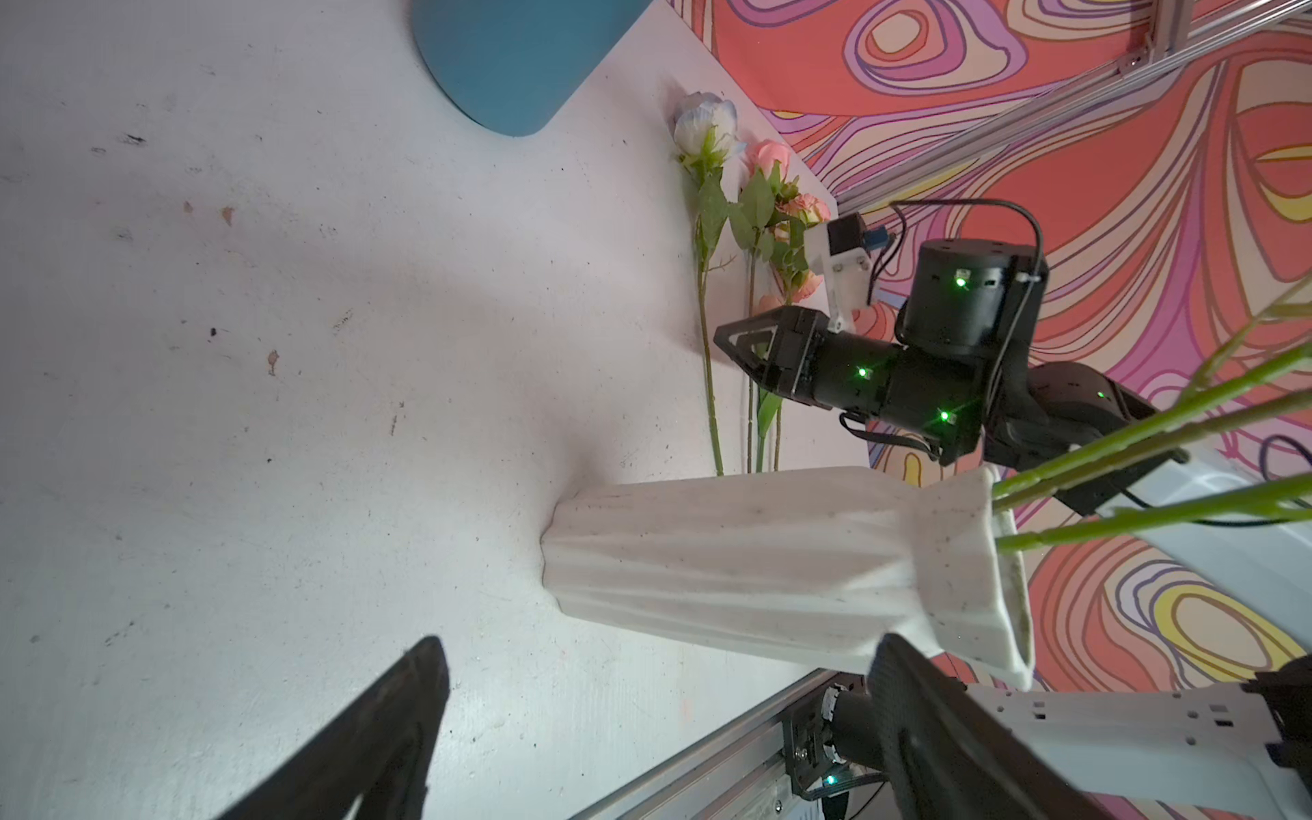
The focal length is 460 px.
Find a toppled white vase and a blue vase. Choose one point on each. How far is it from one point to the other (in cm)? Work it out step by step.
Toppled white vase: at (790, 565), depth ≈ 17.8 cm
Blue vase: at (512, 55), depth ≈ 26.4 cm
Gap in the image plane ≈ 28.1 cm
Depth gap = 26.4 - 17.8 = 8.6 cm
Distance = √(gap in the image plane² + depth gap²) = √(28.1² + 8.6²) = 29.4 cm
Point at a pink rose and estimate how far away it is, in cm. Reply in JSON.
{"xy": [767, 152], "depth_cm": 58.1}
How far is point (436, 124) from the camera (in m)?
0.287
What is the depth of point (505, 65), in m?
0.269
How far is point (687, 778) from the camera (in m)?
0.347
